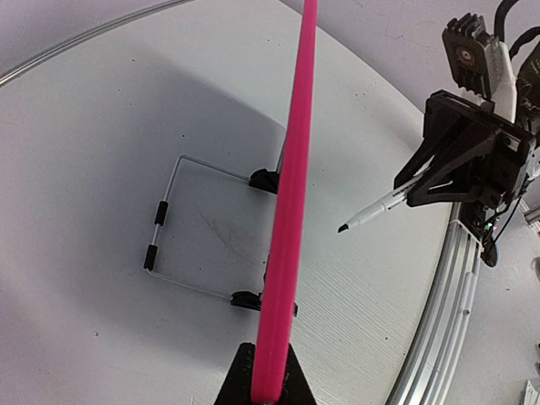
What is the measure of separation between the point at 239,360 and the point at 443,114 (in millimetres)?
230

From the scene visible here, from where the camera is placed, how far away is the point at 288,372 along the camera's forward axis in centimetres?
7.2

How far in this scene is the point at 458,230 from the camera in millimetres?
525

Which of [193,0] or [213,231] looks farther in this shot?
[193,0]

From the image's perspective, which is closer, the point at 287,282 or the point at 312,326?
the point at 287,282

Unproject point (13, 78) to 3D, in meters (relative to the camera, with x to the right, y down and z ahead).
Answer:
(-0.395, -0.187, 0.335)

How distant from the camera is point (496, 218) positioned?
57.7 centimetres

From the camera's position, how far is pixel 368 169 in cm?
50.8

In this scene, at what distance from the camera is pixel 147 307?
0.292m

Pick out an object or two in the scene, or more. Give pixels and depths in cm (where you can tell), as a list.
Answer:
- marker [381, 205]: 19.5 cm
- wire stand [161, 212]

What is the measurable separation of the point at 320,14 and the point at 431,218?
0.570 m

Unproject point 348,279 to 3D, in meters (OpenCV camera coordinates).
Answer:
(0.104, 0.102, 0.395)

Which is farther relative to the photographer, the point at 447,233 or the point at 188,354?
the point at 447,233

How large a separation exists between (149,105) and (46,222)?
0.215 metres

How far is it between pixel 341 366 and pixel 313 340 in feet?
0.169

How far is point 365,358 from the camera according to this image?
1.153 feet

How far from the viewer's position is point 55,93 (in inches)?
13.92

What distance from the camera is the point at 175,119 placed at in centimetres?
40.9
